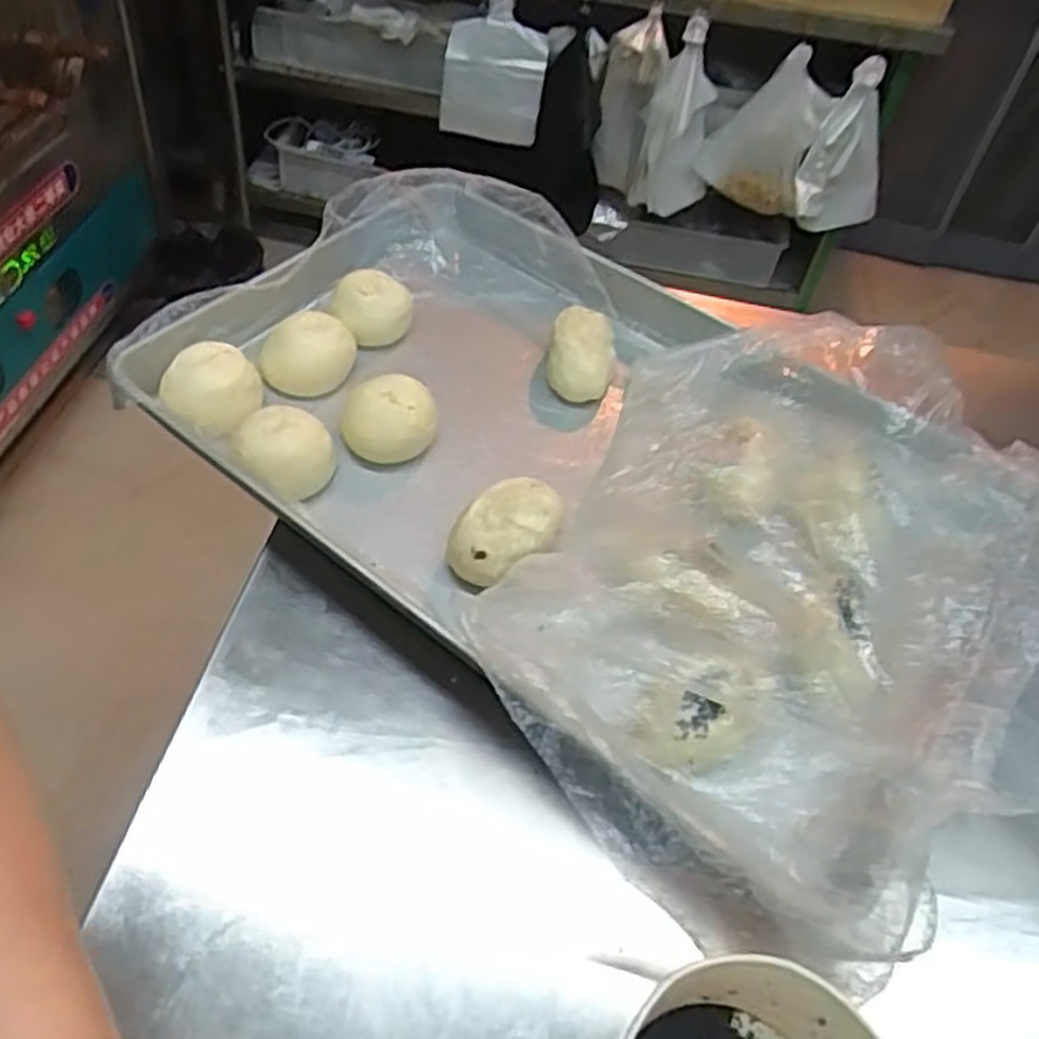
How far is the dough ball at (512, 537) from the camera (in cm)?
59.5
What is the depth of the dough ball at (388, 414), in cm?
66.8
